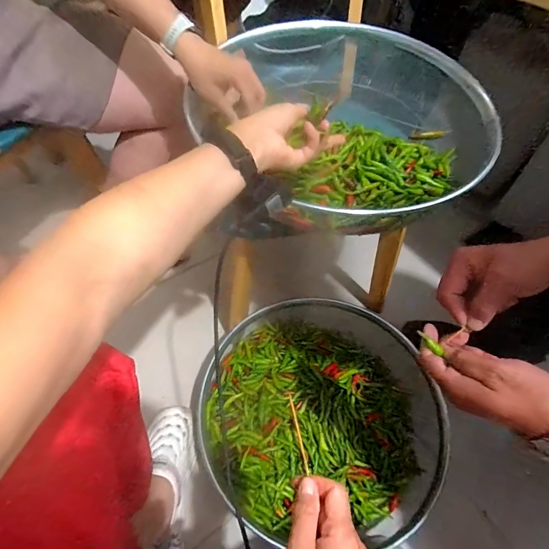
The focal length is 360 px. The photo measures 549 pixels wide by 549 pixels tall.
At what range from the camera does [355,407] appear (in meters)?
0.780

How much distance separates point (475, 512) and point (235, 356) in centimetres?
58.8

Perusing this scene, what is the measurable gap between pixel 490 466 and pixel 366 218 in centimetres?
60.9

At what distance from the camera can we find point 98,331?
0.915 feet

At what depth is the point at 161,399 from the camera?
83.0cm

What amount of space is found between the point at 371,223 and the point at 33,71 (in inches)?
26.11

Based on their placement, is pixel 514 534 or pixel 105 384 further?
pixel 514 534

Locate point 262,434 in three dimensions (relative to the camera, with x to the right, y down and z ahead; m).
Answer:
(-0.023, 0.324, 0.727)

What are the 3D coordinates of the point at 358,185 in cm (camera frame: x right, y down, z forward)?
(13.8, -14.6, 59.1)

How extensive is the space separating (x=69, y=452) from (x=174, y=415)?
36.6 centimetres

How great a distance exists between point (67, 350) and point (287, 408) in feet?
1.862

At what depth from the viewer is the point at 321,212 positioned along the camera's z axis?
54.6 centimetres

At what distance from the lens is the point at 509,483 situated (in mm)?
734

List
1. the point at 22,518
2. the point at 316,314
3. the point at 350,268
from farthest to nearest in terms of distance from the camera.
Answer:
1. the point at 350,268
2. the point at 316,314
3. the point at 22,518

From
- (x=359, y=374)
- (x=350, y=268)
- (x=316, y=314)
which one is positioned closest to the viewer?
(x=359, y=374)

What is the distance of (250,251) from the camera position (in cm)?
106.8

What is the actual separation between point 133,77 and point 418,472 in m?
1.015

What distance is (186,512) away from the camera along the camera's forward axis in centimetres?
71.5

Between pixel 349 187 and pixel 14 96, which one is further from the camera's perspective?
pixel 14 96

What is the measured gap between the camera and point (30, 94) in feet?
2.207

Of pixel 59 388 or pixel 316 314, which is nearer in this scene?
pixel 59 388

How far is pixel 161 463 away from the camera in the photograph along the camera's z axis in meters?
0.676

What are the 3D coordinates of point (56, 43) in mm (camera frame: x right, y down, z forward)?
(-397, -419, 655)
